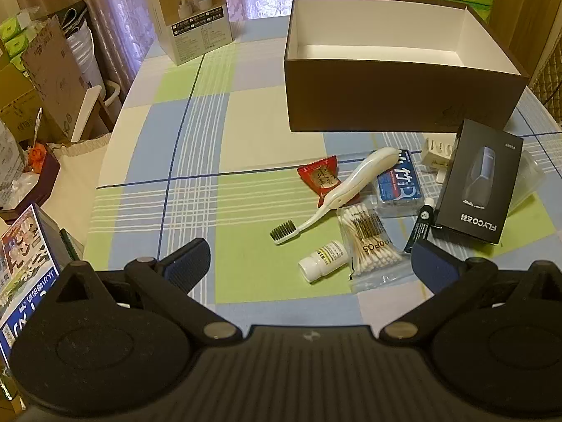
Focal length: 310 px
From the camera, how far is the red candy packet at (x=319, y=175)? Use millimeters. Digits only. 366
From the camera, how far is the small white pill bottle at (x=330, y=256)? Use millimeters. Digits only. 298
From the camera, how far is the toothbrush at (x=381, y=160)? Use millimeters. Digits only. 349
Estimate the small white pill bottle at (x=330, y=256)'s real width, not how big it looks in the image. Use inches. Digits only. 1.1
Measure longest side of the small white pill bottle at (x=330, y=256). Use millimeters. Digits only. 50
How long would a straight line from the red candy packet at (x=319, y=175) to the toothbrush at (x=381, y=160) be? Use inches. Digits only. 3.0
